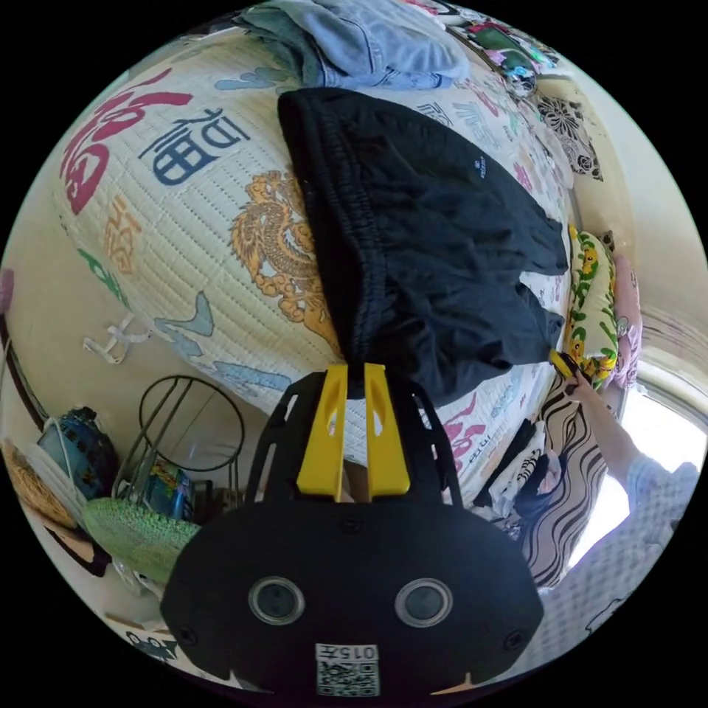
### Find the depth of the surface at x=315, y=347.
15.7 centimetres

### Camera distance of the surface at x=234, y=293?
11.9 centimetres

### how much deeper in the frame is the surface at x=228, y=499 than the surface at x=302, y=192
43.0 centimetres

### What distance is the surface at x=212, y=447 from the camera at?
52.5 centimetres

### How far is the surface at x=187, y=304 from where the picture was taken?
11.1 centimetres

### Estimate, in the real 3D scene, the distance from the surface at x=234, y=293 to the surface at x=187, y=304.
3.6 centimetres

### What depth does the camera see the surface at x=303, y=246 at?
13.3 centimetres

